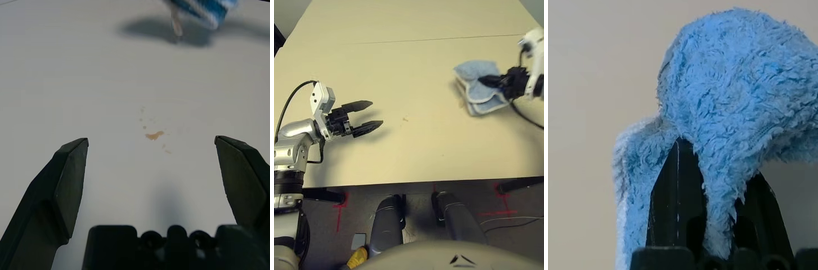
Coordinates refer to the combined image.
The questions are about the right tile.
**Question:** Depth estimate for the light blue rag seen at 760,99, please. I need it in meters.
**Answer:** Approximately 0.093 meters

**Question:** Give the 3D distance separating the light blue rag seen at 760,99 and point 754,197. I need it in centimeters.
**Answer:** Approximately 3.1 centimeters

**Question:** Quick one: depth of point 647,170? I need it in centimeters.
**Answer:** Approximately 12.6 centimeters

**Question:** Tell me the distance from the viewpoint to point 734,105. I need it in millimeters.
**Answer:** Approximately 97 millimeters

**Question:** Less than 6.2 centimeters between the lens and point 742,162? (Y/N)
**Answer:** N

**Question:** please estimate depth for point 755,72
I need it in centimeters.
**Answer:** Approximately 9.7 centimeters

